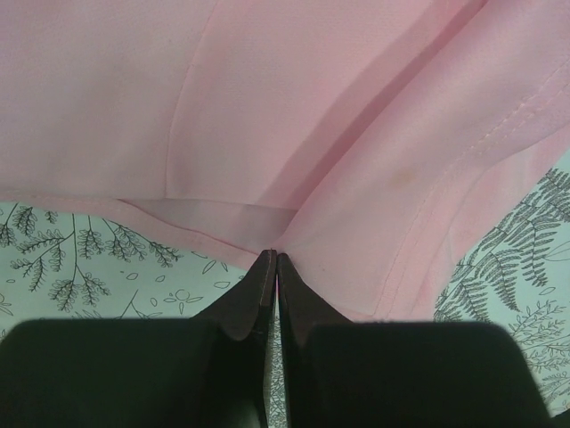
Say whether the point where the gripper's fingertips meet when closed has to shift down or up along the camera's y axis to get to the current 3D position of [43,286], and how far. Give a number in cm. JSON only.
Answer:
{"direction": "down", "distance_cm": 2.1}

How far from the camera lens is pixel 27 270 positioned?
0.187 meters

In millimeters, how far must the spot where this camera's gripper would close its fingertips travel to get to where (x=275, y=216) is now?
30

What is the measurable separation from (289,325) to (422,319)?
158mm

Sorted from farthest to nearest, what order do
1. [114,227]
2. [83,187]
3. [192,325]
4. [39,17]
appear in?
1. [114,227]
2. [83,187]
3. [39,17]
4. [192,325]

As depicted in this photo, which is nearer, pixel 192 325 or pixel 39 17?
pixel 192 325

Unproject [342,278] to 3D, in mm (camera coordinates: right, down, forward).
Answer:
(33, 31, 179)

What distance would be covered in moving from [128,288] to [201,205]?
0.071m

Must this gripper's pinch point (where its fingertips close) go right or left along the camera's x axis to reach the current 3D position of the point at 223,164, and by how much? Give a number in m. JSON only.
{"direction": "left", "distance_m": 0.023}

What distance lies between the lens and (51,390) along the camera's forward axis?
3.0cm

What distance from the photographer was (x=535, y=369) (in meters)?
0.248

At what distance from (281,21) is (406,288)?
0.143 m

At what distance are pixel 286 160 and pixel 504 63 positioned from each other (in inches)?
3.63

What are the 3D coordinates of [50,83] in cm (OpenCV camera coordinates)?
(-9.0, -5.3, 13.7)

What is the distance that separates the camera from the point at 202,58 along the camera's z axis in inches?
5.44

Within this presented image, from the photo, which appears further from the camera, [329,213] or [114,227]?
[114,227]

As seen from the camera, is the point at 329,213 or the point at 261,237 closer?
the point at 329,213

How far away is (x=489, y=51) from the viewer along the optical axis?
128mm

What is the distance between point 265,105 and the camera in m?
0.148

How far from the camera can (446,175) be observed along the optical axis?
15.7 cm

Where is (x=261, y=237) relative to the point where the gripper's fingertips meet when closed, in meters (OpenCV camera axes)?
(-0.007, -0.008, 0.029)

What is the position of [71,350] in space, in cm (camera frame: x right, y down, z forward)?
(-1.9, 1.2, 3.2)

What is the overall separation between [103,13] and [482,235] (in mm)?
200

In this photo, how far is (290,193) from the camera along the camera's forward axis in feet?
0.549

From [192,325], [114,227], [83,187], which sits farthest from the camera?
[114,227]

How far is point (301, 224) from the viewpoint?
15.8 centimetres
